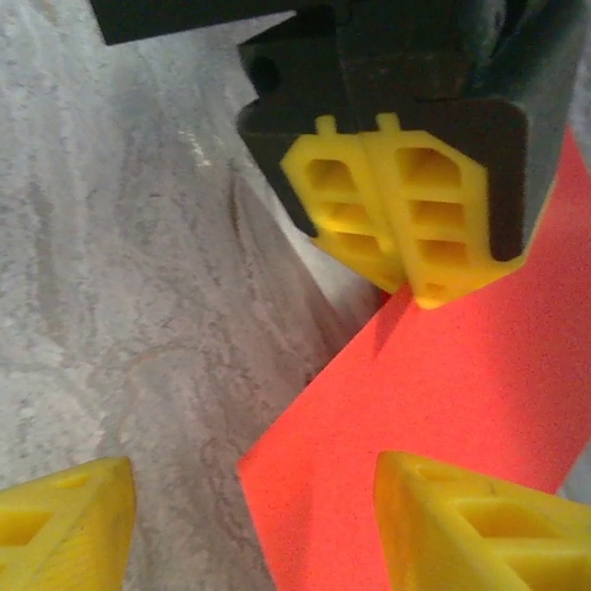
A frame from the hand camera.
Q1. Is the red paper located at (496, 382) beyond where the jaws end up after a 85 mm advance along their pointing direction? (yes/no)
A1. no

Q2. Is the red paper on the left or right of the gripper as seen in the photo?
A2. right

